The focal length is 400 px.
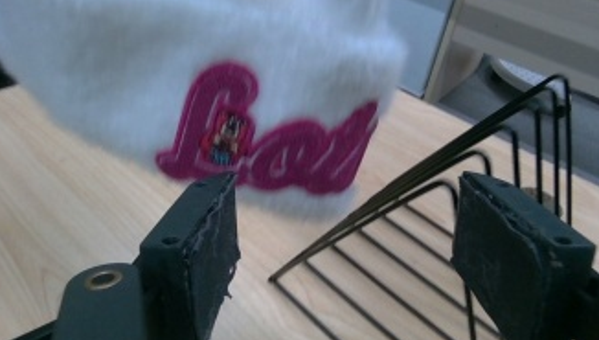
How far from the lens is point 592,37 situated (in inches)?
45.09

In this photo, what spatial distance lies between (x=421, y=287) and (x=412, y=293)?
0.40 inches

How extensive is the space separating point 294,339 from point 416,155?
0.26 m

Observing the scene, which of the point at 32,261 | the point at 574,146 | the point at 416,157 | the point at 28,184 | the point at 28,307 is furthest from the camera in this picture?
the point at 574,146

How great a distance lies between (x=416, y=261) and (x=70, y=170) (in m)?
0.34

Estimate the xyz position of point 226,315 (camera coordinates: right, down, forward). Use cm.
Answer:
(-5.4, 10.8, 29.7)

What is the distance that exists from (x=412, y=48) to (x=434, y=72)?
0.13 metres

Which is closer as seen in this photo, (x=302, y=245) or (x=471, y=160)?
(x=302, y=245)

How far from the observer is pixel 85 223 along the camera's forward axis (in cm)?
34.7

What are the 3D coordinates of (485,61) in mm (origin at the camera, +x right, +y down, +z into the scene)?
(958, -557, 2015)

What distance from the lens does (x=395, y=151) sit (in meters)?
0.46

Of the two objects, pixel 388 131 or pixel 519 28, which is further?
pixel 519 28

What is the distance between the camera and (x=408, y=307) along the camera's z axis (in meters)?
0.31

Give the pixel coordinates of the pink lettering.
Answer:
(265, 147)

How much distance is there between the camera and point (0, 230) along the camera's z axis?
0.34 meters

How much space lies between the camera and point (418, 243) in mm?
360

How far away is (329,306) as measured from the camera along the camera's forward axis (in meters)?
0.31

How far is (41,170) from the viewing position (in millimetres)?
392
